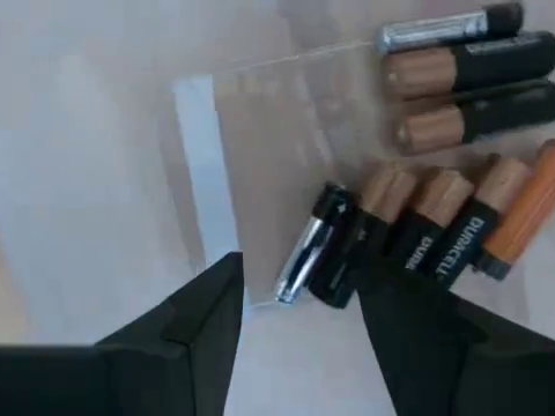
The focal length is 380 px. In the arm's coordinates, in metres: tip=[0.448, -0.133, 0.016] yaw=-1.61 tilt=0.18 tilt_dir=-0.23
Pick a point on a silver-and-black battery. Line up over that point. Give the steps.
Silver-and-black battery: pixel (312, 250)
Where the gripper would land: (299, 255)
Gap right in the picture ≈ 0.005 m
Gap up in the picture ≈ 0.002 m
Picture right, in the arm's axes = (cos(yaw), sin(yaw)) = (cos(-1.61), sin(-1.61)) = (-0.039, -0.999)
Picture up, in the arm's axes = (-sin(yaw), cos(yaw)) = (0.999, -0.039)
Move = gap right * picture right + gap up * picture up = 0.005 * (-0.039, -0.999) + 0.002 * (0.999, -0.039) = (0.002, -0.005) m
Target = tip + move = (0.448, -0.133) + (0.002, -0.005) = (0.450, -0.138) m
Distance to move = sqrt(0.002^2 + (-0.005)^2) = 0.005 m
Lined up before moving (within 0.02 m)? 0.005 < 0.02, so yes
